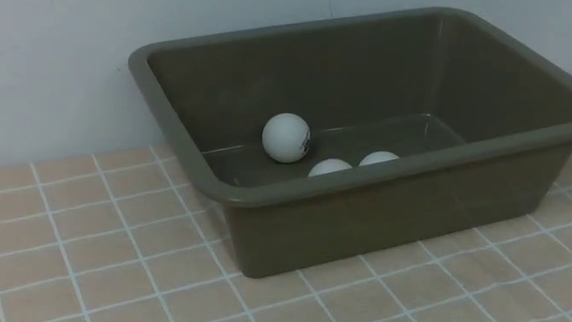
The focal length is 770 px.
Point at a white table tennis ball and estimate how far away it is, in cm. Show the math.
Pixel: (284, 137)
Edge pixels: (286, 113), (286, 162)
Apparent size = 162 - 113 = 49 px
Actual size ≈ 3.9 cm
Depth = focal length · actual size / apparent size = 770 · 3.9 / 49 = 61.3 cm
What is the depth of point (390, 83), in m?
0.681
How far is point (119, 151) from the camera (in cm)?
65.2
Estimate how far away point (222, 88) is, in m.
0.622
